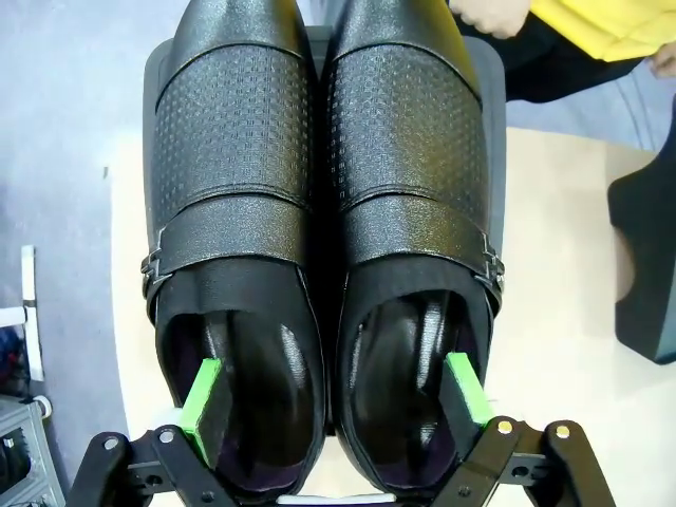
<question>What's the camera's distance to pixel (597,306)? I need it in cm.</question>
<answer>The depth is 32.0 cm.</answer>
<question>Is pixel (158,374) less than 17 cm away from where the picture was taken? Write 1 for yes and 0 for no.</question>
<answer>0</answer>
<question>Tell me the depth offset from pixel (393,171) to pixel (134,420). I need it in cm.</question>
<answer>16.0 cm more distance.</answer>
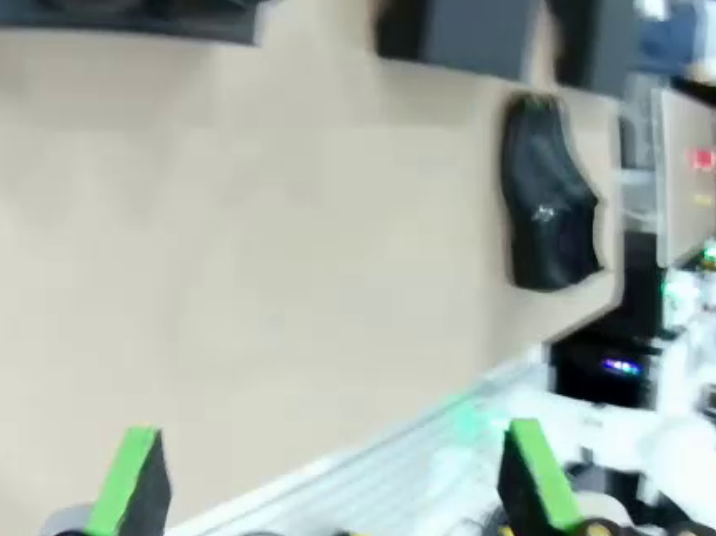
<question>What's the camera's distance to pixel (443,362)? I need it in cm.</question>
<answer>The depth is 70.6 cm.</answer>
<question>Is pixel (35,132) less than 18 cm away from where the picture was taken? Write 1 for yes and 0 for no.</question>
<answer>0</answer>
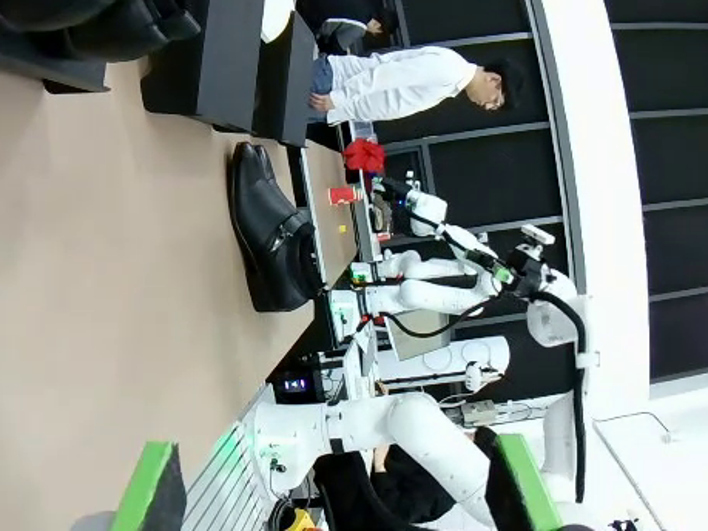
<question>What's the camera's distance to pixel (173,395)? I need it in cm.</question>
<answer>The depth is 54.5 cm.</answer>
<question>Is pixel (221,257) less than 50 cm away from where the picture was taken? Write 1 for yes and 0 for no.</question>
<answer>0</answer>
